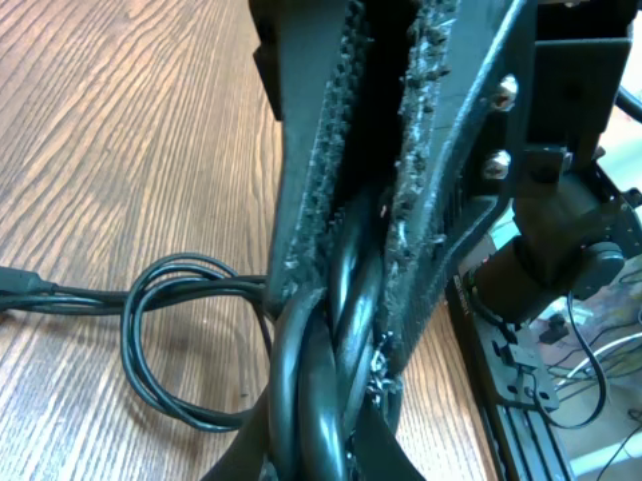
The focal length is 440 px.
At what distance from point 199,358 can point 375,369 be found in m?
0.217

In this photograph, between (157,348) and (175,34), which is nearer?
(157,348)

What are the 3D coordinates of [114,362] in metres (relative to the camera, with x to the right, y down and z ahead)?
(-0.119, 0.070, 0.250)

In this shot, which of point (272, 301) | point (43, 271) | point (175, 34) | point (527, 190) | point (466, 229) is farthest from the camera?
point (175, 34)

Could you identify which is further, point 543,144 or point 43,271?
point 43,271

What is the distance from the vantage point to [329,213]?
0.088 m

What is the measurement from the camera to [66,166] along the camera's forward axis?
32.2cm

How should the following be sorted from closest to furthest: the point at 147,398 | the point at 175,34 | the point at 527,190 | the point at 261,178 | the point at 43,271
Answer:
the point at 527,190 < the point at 147,398 < the point at 43,271 < the point at 261,178 < the point at 175,34

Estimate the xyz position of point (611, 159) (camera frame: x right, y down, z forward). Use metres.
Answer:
(0.208, -0.058, 0.306)

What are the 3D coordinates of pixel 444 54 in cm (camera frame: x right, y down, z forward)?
(2.4, -3.7, 8.5)

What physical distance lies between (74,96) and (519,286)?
408 millimetres

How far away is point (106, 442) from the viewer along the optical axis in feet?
0.731

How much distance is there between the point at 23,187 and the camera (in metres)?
0.294

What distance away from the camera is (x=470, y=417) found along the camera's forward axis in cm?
34.3

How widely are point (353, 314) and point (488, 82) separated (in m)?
0.052

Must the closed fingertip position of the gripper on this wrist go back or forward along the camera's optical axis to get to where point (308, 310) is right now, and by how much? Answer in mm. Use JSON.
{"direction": "back", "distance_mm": 19}

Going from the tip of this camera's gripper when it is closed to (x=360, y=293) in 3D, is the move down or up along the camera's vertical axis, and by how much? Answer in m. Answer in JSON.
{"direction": "up", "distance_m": 0.024}

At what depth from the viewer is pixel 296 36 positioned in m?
0.099

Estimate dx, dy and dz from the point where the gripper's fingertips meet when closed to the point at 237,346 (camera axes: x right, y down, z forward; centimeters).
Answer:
(-5.6, 3.7, 19.6)

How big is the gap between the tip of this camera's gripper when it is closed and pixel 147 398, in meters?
0.161

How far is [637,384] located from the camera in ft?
5.685

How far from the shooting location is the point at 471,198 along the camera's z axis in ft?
0.366

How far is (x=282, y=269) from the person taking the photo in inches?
3.23

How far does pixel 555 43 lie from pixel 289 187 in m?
0.083

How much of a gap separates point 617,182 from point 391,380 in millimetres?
298

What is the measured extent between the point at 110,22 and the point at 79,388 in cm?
40.5

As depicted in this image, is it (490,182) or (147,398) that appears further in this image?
(147,398)
